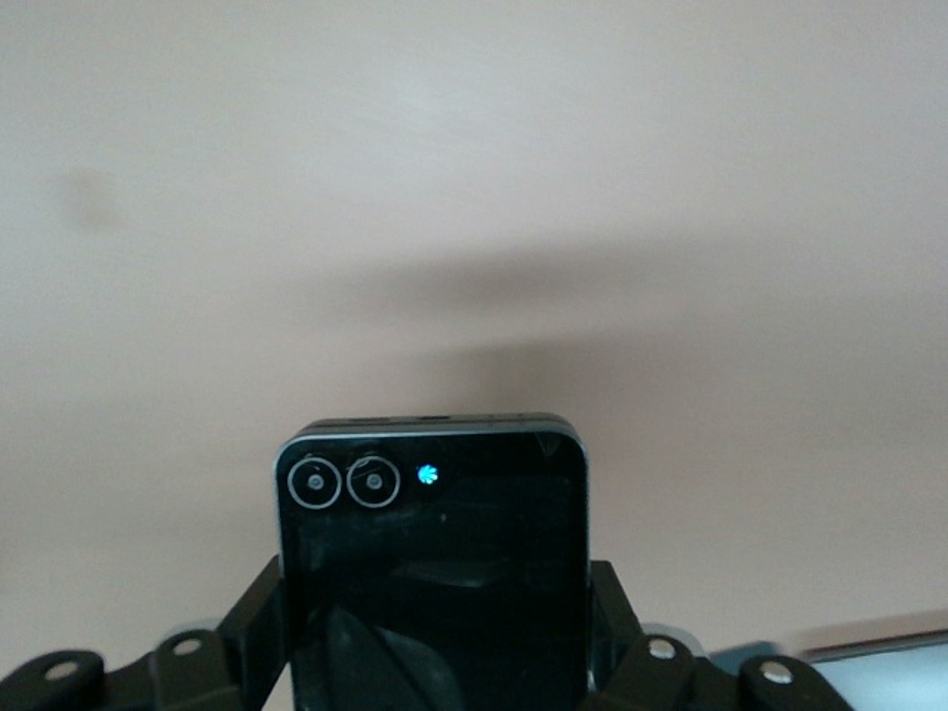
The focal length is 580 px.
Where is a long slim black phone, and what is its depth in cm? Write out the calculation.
Location: (436, 532)
Opposite edges: (283, 567), (588, 562)
Size in pixels = sqrt((588 - 283)^2 + (567 - 562)^2) = 305 px
Physical size: about 7.1 cm
Distance = focal length * physical size / size in pixels = 580 * 7.1 / 305 = 13.5 cm
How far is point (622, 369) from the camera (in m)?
0.324
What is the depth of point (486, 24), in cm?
27.6
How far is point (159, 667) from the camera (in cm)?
10.3
